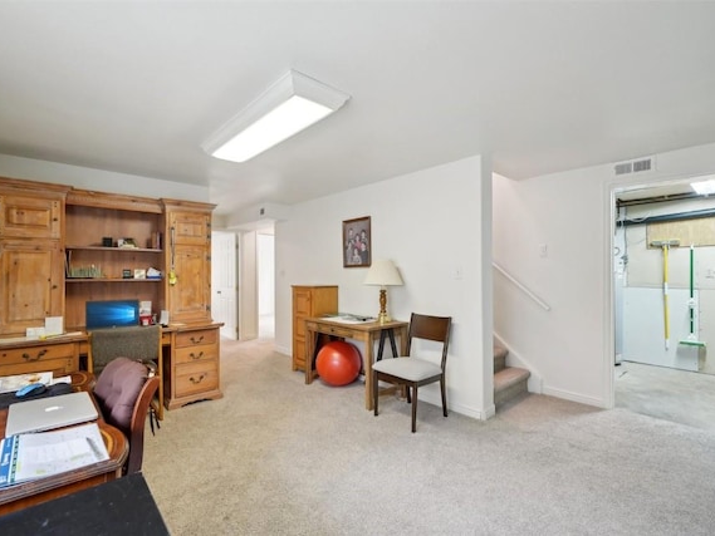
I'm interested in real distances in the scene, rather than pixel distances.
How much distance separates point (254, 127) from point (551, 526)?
282 cm

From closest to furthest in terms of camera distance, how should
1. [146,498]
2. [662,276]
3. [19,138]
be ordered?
[146,498] < [19,138] < [662,276]

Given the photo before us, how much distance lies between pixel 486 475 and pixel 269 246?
8373 mm

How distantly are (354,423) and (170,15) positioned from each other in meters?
2.94

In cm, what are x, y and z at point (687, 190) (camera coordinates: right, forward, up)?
(412, 463, 98)

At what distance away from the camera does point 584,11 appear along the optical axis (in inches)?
56.9

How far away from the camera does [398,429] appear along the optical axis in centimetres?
295

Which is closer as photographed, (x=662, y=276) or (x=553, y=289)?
(x=553, y=289)

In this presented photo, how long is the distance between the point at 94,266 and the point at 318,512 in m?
3.07

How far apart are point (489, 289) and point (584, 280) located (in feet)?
3.46

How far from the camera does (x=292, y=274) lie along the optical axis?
17.9ft

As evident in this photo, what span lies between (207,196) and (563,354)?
4273 mm

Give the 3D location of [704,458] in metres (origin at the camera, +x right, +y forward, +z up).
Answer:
(2.37, 2.54, -1.31)

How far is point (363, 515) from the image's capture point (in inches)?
76.0

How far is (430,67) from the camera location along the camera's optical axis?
182 centimetres

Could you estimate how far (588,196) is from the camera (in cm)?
352

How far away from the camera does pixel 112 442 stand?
1169 millimetres

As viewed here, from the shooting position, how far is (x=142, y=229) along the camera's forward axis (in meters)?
3.73

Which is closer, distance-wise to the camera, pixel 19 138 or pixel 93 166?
pixel 19 138

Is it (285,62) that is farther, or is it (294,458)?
(294,458)

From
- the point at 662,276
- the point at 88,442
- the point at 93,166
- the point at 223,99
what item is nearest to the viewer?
the point at 88,442

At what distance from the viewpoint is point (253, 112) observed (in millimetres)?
2174

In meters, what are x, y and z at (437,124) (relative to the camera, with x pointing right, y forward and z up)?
(0.56, 2.54, 1.00)
